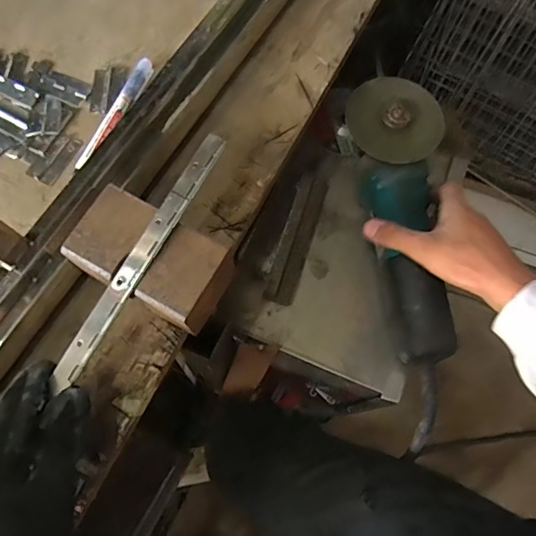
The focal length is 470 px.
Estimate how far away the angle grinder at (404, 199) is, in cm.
48.2
